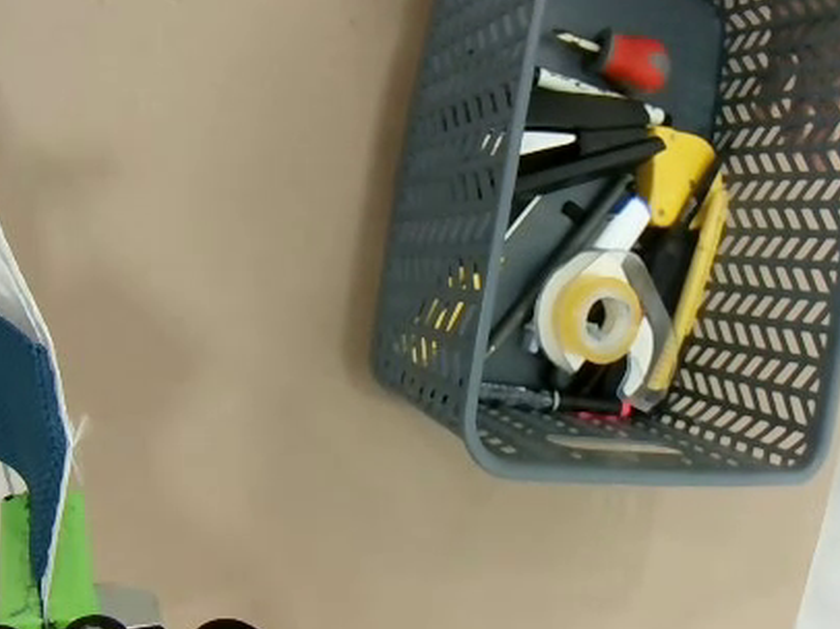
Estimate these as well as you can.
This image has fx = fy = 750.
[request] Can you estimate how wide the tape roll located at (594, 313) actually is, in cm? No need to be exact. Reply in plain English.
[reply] The physical width of the tape roll located at (594, 313) comes out to 5 centimeters.
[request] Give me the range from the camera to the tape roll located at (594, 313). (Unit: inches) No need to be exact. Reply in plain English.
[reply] The depth of the tape roll located at (594, 313) is 15 inches.
